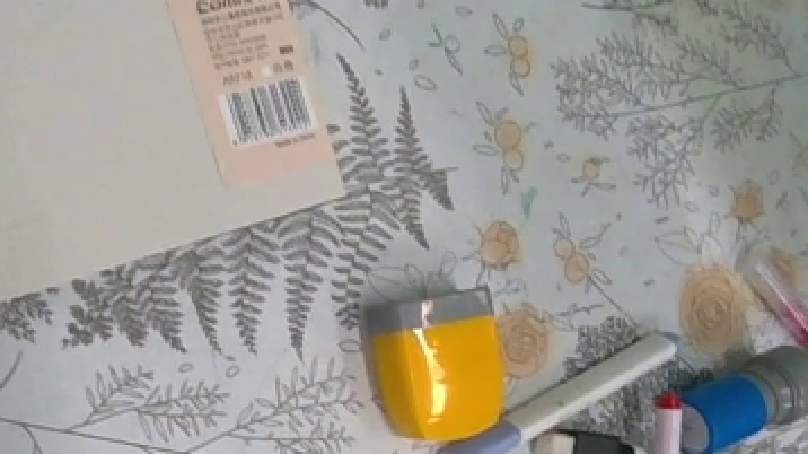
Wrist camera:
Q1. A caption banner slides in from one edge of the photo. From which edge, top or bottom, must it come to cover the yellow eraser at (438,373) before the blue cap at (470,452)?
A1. top

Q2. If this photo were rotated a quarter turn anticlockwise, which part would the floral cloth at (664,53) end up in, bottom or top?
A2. top

